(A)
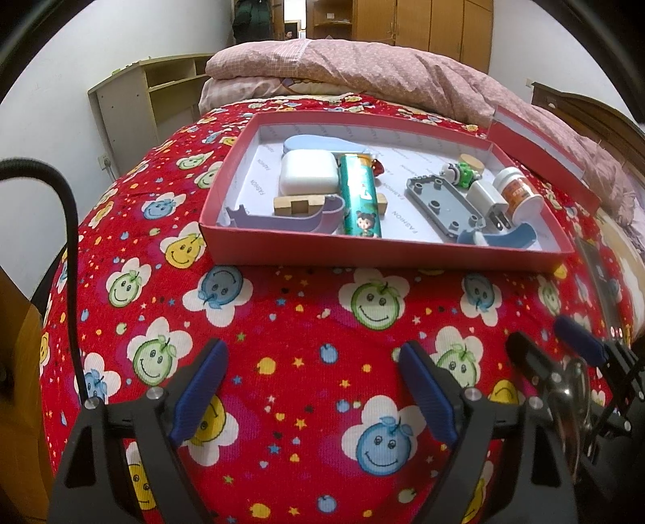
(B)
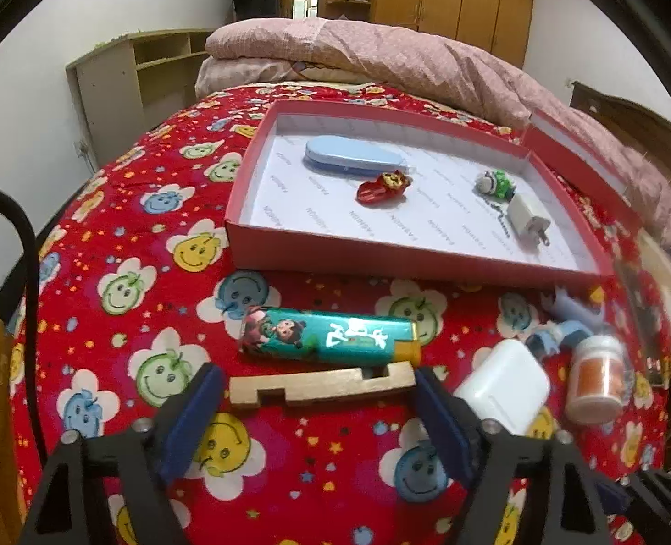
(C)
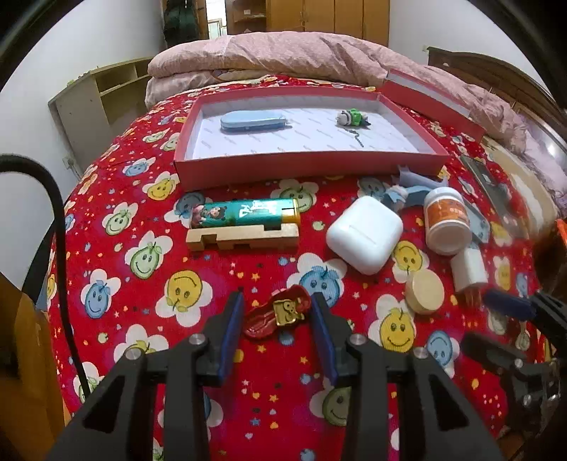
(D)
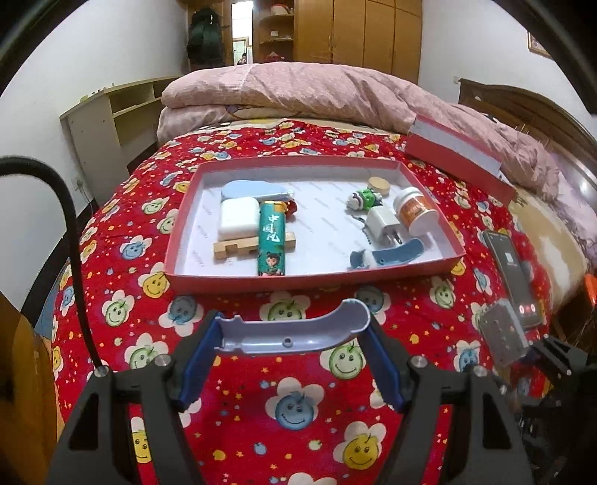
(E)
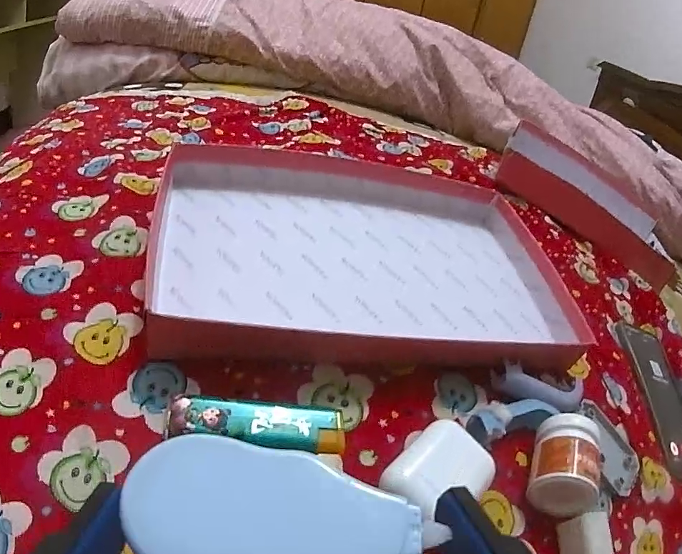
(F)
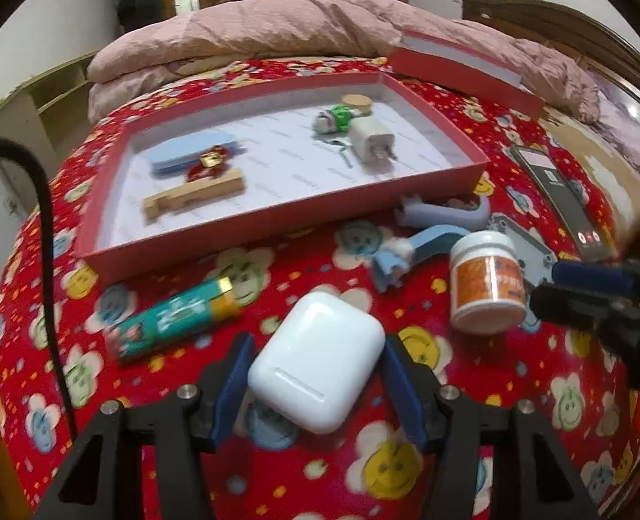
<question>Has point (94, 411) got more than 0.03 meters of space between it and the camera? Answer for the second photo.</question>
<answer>Yes</answer>
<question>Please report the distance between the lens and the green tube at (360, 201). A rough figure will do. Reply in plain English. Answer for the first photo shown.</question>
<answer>Measured from the camera, the green tube at (360, 201) is 0.14 meters away.</answer>
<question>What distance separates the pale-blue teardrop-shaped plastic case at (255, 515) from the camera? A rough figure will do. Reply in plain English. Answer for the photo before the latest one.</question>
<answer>The distance between the lens and the pale-blue teardrop-shaped plastic case at (255, 515) is 0.09 meters.</answer>
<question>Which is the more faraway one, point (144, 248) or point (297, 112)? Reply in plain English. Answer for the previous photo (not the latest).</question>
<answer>For point (144, 248) versus point (297, 112), the deeper object is point (297, 112).</answer>
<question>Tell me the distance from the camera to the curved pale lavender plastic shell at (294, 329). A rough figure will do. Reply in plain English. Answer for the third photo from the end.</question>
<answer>The curved pale lavender plastic shell at (294, 329) sits 0.11 meters from the camera.</answer>
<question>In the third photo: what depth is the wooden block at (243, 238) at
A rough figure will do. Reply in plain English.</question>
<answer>In camera coordinates, the wooden block at (243, 238) has a depth of 0.14 meters.</answer>
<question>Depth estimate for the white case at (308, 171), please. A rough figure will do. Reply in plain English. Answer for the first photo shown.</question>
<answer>The white case at (308, 171) has a depth from the camera of 0.16 meters.</answer>
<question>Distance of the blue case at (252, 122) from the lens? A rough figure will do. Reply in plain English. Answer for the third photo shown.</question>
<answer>The distance between the lens and the blue case at (252, 122) is 0.22 meters.</answer>
